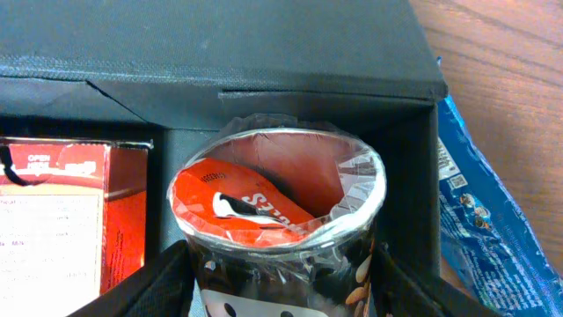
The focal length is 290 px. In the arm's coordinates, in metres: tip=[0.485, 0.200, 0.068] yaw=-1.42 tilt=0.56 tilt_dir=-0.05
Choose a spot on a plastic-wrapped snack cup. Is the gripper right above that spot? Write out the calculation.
Plastic-wrapped snack cup: pixel (277, 211)
Where the gripper would land: (278, 262)
Offset right in the image ≈ -0.002 m
Offset up in the image ≈ 0.018 m
Image right, in the arm's axes = (cos(yaw), sin(yaw)) = (cos(-1.42), sin(-1.42)) = (0.150, -0.989)
Image up, in the arm's axes = (-sin(yaw), cos(yaw)) = (0.989, 0.150)
Move = offset right × image right + offset up × image up = -0.002 × (0.150, -0.989) + 0.018 × (0.989, 0.150) = (0.018, 0.005) m
Target = tip + move = (0.485, 0.200) + (0.018, 0.005) = (0.503, 0.205) m
Length of the move = √(0.018² + 0.005²) = 0.019 m
Lined up (within 0.02 m)? 0.019 < 0.02, so yes
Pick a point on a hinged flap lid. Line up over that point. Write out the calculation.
Hinged flap lid: pixel (211, 40)
Where the gripper would land: (278, 262)
Offset right in the image ≈ -0.025 m
Offset up in the image ≈ 0.077 m
Image right, in the arm's axes = (cos(yaw), sin(yaw)) = (cos(-1.42), sin(-1.42)) = (0.150, -0.989)
Image up, in the arm's axes = (-sin(yaw), cos(yaw)) = (0.989, 0.150)
Move = offset right × image right + offset up × image up = -0.025 × (0.150, -0.989) + 0.077 × (0.989, 0.150) = (0.072, 0.036) m
Target = tip + move = (0.485, 0.200) + (0.072, 0.036) = (0.557, 0.236) m
Length of the move = √(0.072² + 0.036²) = 0.080 m
Lined up before moving (within 0.02 m)? 0.080 ≥ 0.02, so no
